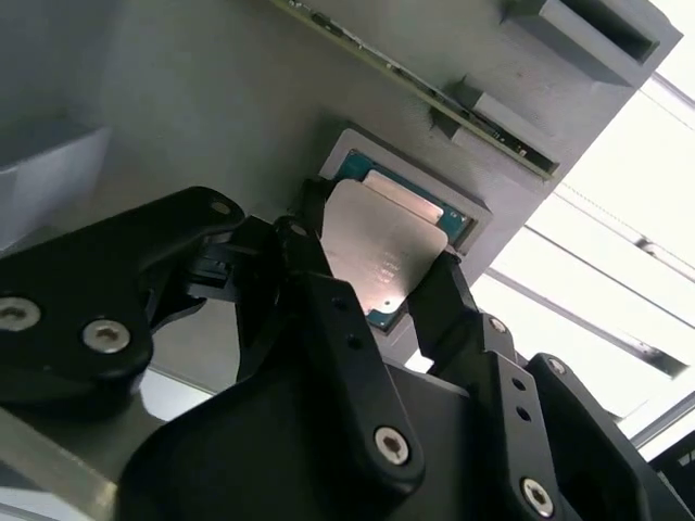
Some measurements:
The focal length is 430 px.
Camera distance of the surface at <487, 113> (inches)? 4.5 inches
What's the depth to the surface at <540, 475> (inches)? 2.7 inches
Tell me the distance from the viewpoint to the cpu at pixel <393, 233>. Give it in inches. 5.5 inches
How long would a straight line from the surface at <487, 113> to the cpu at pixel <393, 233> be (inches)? 1.8 inches
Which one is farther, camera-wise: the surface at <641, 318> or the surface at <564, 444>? the surface at <641, 318>
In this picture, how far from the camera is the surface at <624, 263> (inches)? 6.7 inches
